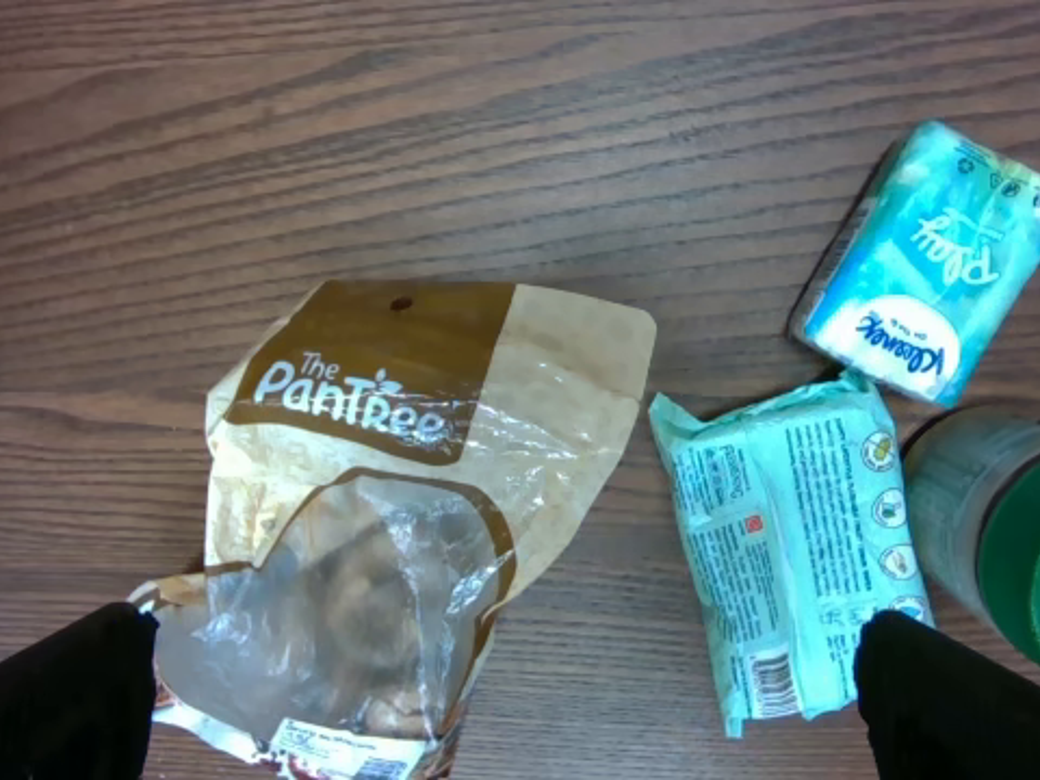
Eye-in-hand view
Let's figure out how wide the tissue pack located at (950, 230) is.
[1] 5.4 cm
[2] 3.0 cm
1
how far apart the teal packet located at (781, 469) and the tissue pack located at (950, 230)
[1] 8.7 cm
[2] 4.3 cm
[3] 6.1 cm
1
